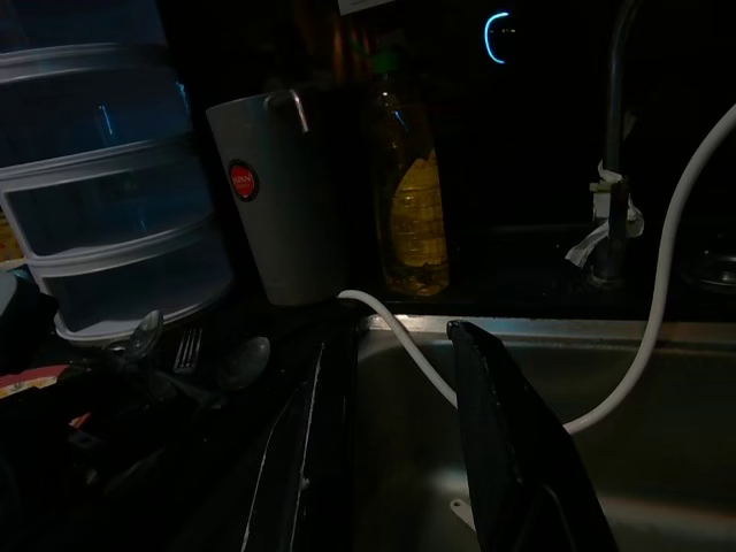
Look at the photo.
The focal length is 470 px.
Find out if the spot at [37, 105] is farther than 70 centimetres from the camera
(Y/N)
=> N
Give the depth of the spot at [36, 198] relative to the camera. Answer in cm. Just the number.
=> 48
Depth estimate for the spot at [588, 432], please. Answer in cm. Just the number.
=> 43
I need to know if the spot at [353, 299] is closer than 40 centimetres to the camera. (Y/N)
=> N
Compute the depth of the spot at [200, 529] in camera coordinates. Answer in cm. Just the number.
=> 29
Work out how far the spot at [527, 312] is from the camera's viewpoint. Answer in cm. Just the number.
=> 45
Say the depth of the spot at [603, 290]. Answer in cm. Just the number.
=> 45
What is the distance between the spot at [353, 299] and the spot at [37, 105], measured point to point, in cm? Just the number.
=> 39
